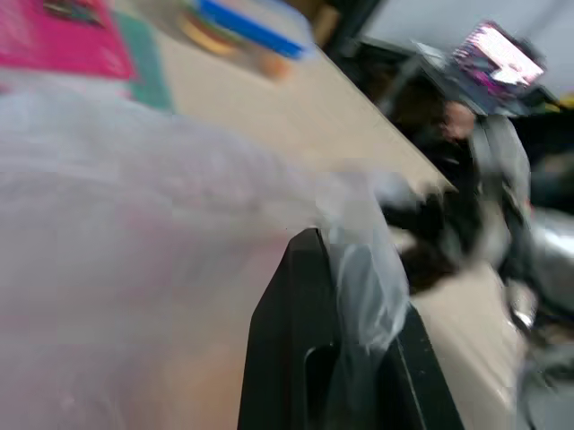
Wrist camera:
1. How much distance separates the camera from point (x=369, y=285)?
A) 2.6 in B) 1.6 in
A) 2.6 in
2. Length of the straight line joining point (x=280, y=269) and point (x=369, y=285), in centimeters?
1.9 cm
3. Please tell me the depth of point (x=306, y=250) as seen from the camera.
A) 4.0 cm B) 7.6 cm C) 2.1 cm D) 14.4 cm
B) 7.6 cm
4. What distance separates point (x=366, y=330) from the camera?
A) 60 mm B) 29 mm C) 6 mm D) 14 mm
A) 60 mm
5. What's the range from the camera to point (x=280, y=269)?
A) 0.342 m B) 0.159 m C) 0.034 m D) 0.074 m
D) 0.074 m
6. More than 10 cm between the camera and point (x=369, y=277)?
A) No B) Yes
A) No
